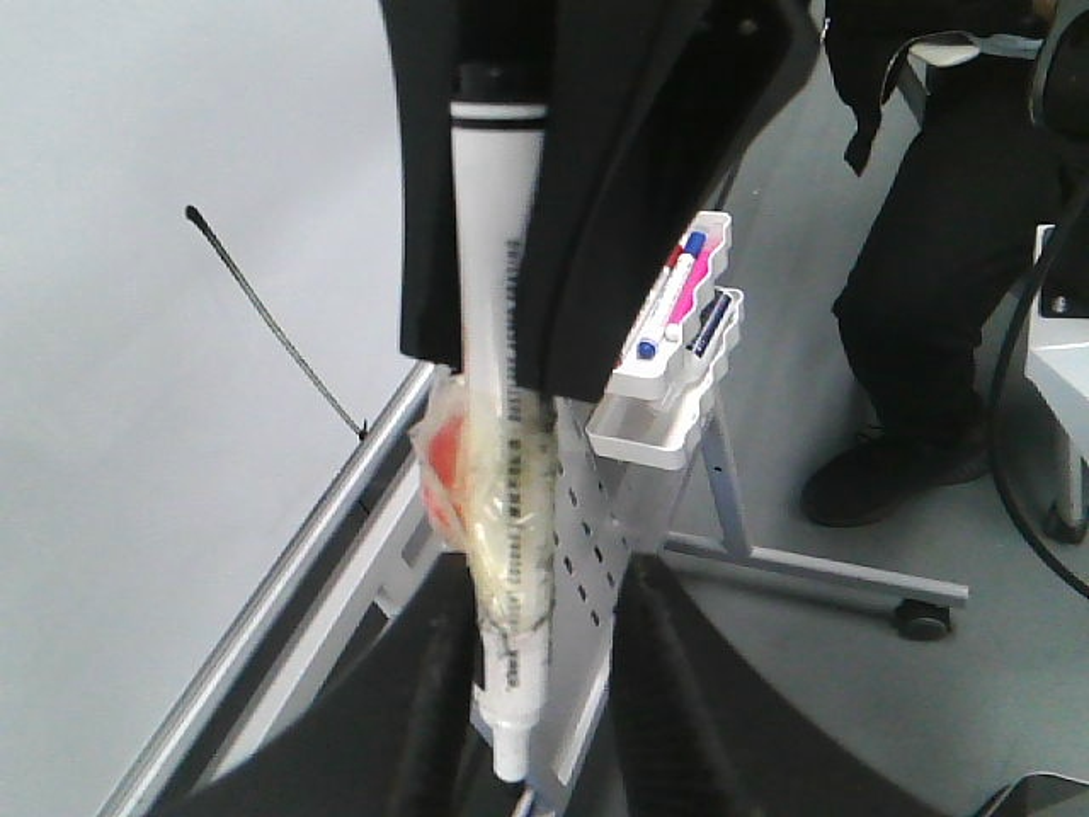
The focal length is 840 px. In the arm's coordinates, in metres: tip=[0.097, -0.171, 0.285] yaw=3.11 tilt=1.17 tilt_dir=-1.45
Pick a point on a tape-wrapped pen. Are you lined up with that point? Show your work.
Tape-wrapped pen: pixel (497, 223)
Going straight down, the gripper lands at: (542, 613)
Offset right in the picture ≈ 0.014 m (as if seen from straight overhead; perspective puts the point's pixel left of the landing spot)
Offset up in the picture ≈ 0.008 m
Picture right, in the arm's axes = (cos(yaw), sin(yaw)) = (cos(3.11), sin(3.11)) = (-1.000, 0.032)
Picture up, in the arm's axes = (-sin(yaw), cos(yaw)) = (-0.032, -1.000)
Move = offset right × picture right + offset up × picture up = 0.014 × (-1.000, 0.032) + 0.008 × (-0.032, -1.000) = (-0.014, -0.008) m
New position = tip + move = (0.097, -0.171) + (-0.014, -0.008) = (0.083, -0.179) m
Length of the move = √((-0.014)² + (-0.008)²) = 0.016 m
Lined up (within 0.02 m)? 0.016 < 0.02, so yes
